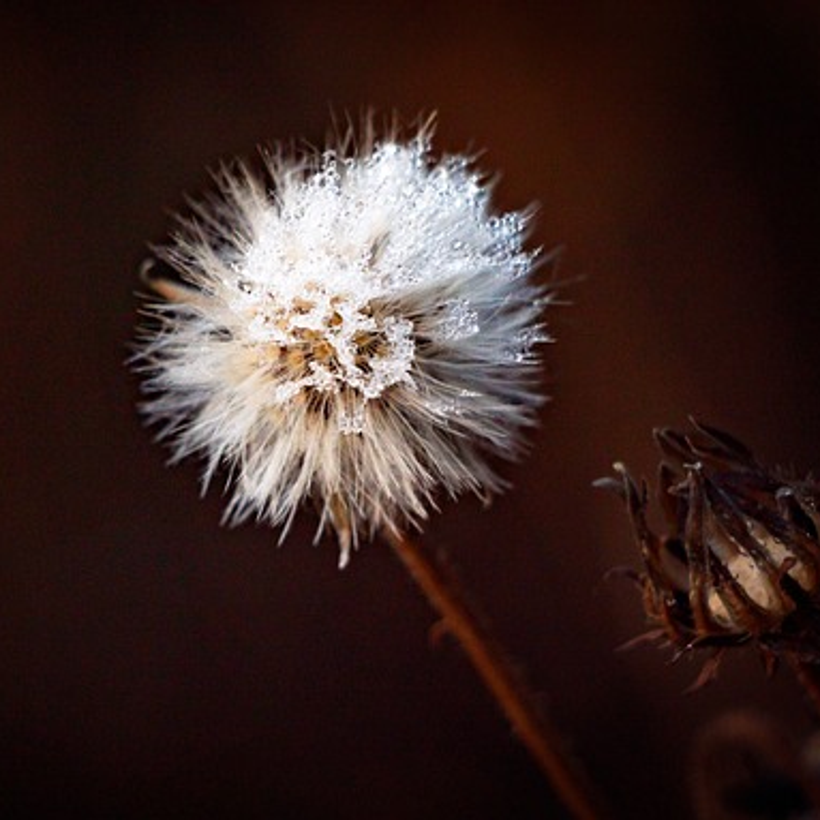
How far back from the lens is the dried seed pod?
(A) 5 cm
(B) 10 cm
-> (B) 10 cm
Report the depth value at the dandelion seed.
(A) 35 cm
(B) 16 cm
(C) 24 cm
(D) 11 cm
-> (D) 11 cm
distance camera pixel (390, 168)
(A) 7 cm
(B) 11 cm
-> (B) 11 cm
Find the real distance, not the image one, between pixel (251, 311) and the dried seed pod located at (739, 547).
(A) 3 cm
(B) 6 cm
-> (A) 3 cm
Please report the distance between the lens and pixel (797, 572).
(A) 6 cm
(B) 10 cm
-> (B) 10 cm
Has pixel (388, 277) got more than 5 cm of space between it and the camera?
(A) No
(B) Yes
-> (B) Yes
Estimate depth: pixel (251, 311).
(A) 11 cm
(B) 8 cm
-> (A) 11 cm
